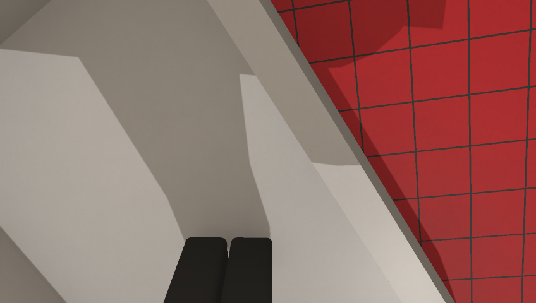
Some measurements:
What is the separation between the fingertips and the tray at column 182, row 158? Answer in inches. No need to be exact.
1 inch.
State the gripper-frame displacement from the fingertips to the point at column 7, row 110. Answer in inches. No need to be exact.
2 inches left, 1 inch up and 0 inches forward.
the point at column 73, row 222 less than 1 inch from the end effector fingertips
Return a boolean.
False
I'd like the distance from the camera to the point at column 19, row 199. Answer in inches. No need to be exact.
4 inches.
